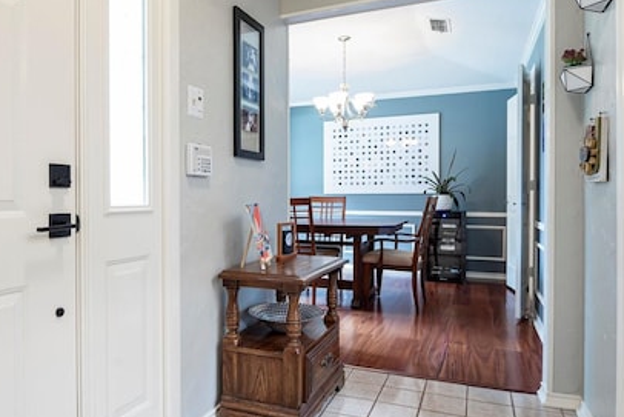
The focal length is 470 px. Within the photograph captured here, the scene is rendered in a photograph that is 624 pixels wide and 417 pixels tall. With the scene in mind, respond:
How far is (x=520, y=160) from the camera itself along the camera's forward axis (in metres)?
4.43

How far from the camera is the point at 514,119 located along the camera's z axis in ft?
16.0

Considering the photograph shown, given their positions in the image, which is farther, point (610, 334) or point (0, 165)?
point (610, 334)

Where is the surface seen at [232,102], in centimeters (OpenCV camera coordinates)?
(-40, -53, 229)

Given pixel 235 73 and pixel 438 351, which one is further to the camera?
pixel 438 351

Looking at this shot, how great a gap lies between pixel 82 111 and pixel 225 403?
4.88ft

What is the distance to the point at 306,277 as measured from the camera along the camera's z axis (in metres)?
2.07

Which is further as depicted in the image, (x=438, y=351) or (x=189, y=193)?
(x=438, y=351)

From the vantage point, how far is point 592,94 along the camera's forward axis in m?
2.34

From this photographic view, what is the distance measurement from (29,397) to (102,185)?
0.66m

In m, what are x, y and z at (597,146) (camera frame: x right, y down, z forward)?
(1.18, -0.26, 2.15)

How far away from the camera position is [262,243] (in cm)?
229

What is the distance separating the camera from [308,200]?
491 centimetres

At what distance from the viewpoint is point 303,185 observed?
765cm

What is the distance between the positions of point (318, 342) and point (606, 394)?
115 cm

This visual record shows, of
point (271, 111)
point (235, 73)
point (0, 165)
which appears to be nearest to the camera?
point (0, 165)

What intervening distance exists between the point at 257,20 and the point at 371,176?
4.78 meters

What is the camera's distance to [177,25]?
1.84 m

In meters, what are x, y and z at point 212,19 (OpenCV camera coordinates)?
(-0.46, -0.88, 2.12)

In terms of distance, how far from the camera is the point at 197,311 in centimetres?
205

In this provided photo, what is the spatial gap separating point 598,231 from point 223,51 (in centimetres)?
186

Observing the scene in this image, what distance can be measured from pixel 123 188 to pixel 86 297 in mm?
413

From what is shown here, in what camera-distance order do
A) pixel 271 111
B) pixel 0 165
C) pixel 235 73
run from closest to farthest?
1. pixel 0 165
2. pixel 235 73
3. pixel 271 111
